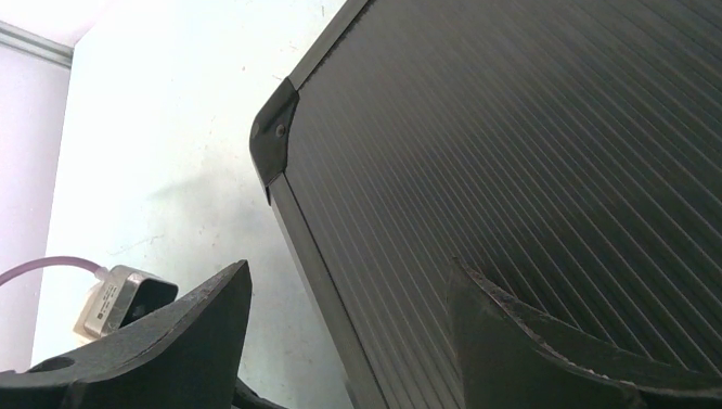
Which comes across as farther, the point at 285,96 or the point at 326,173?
the point at 285,96

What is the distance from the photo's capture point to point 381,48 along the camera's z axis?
19.8 cm

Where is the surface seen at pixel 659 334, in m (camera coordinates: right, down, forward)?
(0.072, 0.031, 0.112)

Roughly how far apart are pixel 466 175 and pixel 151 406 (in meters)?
0.115

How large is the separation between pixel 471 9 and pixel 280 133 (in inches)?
4.10

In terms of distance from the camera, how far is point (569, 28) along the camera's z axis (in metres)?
0.145

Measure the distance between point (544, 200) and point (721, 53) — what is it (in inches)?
2.16

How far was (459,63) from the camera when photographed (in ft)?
0.552

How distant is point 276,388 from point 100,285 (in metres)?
0.140

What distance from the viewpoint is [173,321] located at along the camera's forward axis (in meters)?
0.094

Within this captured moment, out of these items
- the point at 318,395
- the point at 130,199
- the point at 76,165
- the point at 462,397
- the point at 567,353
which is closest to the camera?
the point at 567,353

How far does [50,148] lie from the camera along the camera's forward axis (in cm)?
83.9

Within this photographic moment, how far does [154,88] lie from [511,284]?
1.701ft

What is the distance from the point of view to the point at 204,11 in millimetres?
489

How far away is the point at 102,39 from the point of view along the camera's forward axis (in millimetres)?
690

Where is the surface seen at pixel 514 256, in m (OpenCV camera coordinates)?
(0.045, 0.016, 0.139)

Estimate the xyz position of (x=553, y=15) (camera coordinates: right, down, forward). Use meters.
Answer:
(0.061, -0.059, 0.149)

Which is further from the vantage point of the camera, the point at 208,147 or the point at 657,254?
the point at 208,147

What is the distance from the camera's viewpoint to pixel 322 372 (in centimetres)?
30.3

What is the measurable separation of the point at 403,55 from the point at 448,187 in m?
0.061

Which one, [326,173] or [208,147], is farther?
[208,147]

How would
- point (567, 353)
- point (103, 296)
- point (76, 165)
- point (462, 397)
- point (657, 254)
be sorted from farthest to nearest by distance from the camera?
point (76, 165) → point (103, 296) → point (462, 397) → point (657, 254) → point (567, 353)

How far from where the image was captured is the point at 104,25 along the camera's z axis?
0.694 m
